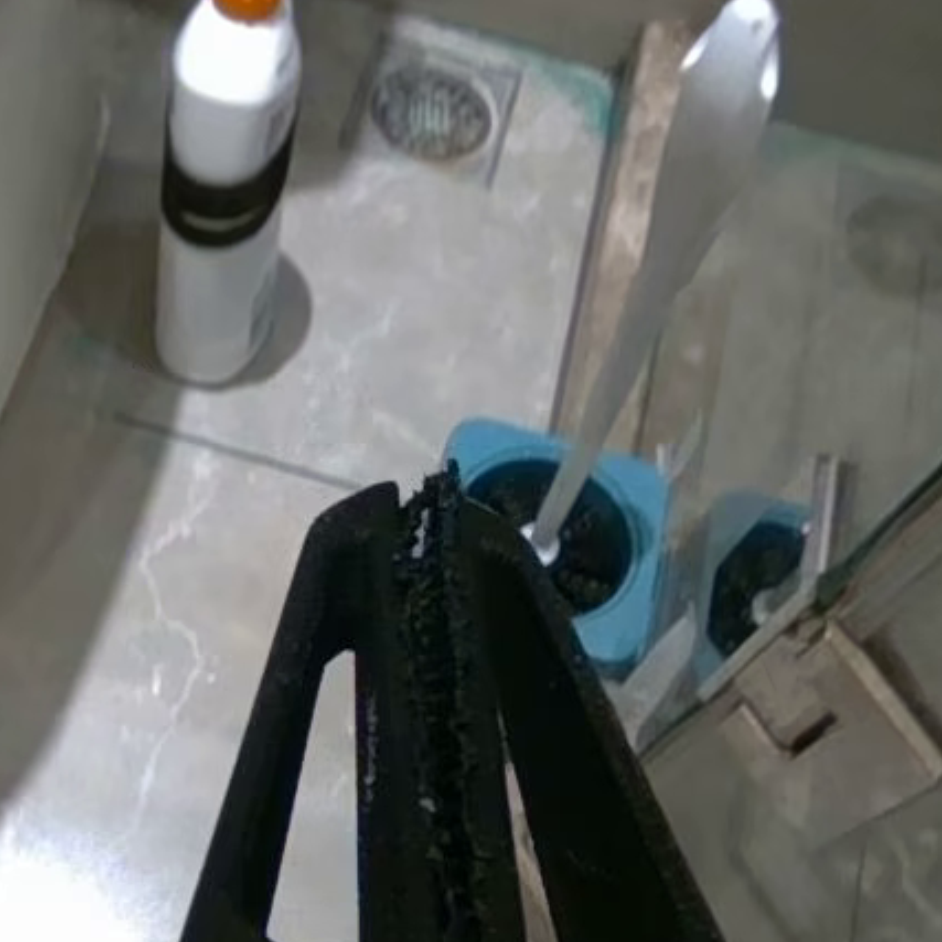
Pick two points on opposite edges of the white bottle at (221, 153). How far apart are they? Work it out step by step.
True size ~ 5.5 cm
Opposite edges: (168, 149), (287, 159)
Size in the image = sqrt((287 - 168)**2 + (159 - 149)**2) = 119 px
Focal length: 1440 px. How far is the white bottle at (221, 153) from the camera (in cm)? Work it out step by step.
Depth = focal length * true size / size in the image = 1440 * 5.5 / 119 = 66.6 cm
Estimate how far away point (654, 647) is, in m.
0.59
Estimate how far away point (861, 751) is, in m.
0.44
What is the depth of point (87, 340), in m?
0.82
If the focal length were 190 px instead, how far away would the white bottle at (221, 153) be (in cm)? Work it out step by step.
Depth = focal length * true size / size in the image = 190 * 5.5 / 119 = 8.8 cm
